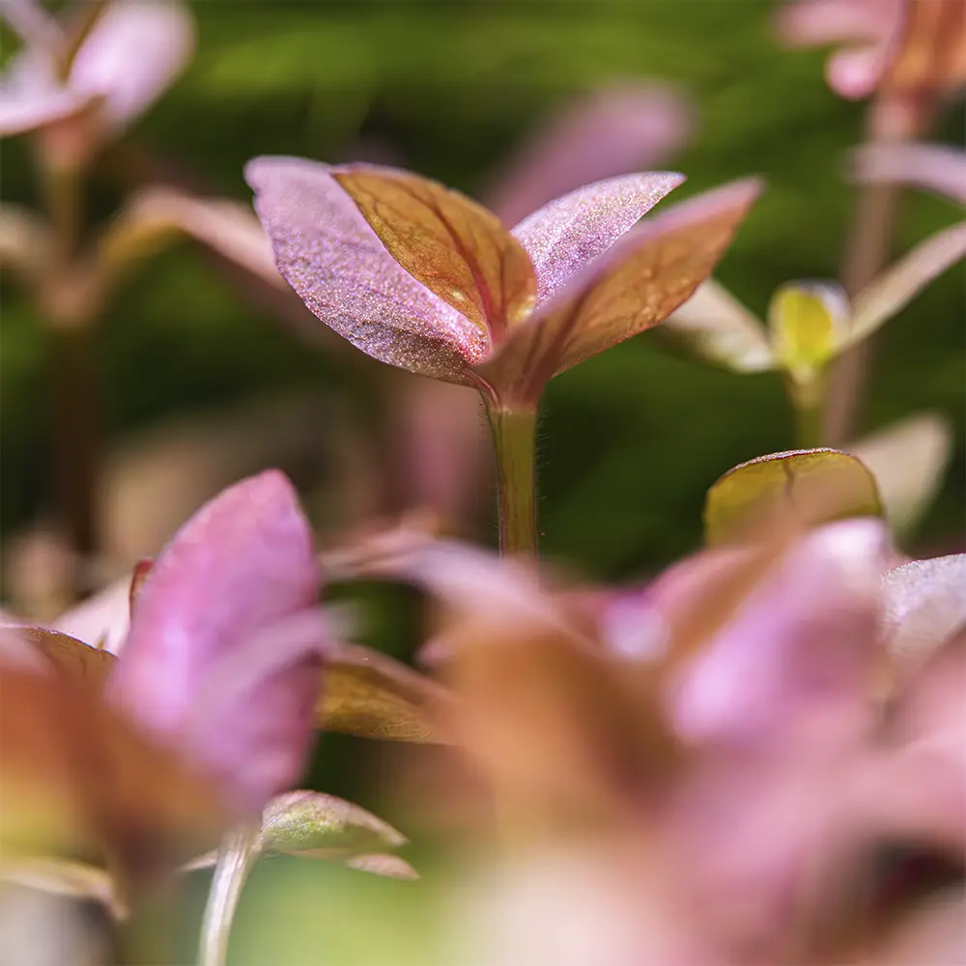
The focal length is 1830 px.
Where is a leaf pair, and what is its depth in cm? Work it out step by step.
Position in the image: (486, 269)
Edges: (277, 258), (702, 277)
Size in pixels = sqrt((702 - 277)^2 + (277 - 258)^2) = 425 px
Actual size ≈ 1.9 cm
Depth = focal length * actual size / size in pixels = 1830 * 1.9 / 425 = 8.2 cm
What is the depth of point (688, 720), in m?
0.069
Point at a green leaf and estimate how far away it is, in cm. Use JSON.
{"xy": [787, 494], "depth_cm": 8.6}
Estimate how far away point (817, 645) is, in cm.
6.8
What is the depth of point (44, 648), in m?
0.082
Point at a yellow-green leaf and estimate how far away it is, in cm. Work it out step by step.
Position in the image: (446, 243)
Edges: (336, 168), (529, 311)
Size in pixels = sqrt((529 - 336)^2 + (311 - 168)^2) = 240 px
Actual size ≈ 1.1 cm
Depth = focal length * actual size / size in pixels = 1830 * 1.1 / 240 = 8.4 cm
